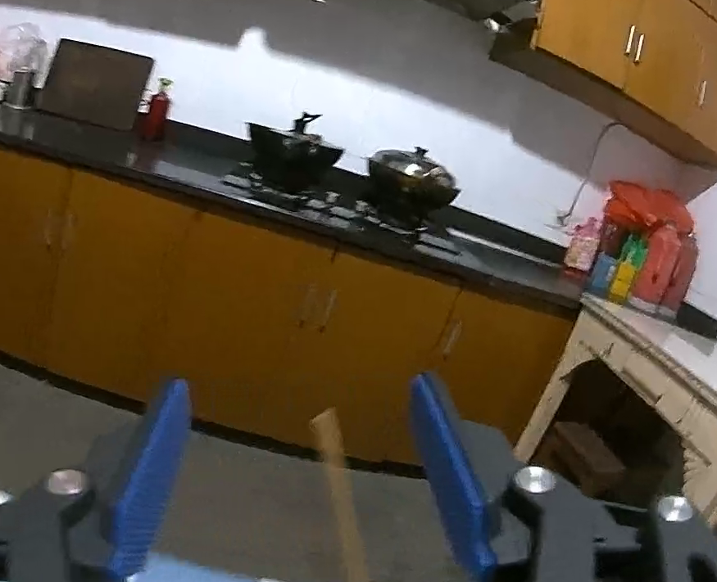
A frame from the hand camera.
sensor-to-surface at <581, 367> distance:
150 cm
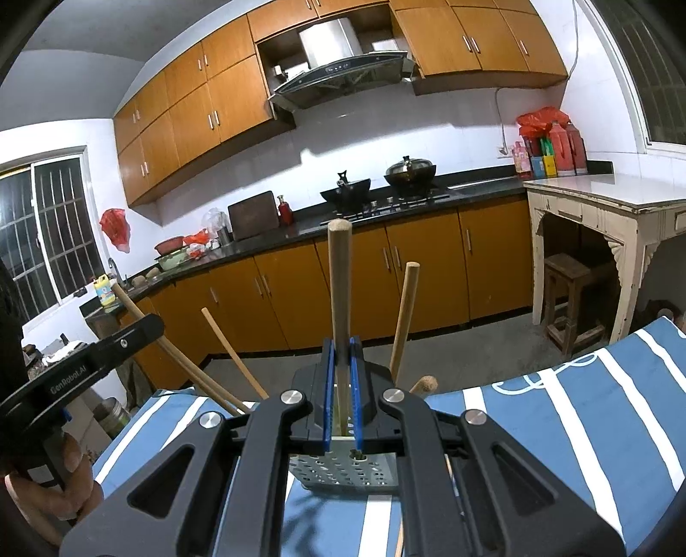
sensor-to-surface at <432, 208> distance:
119 cm
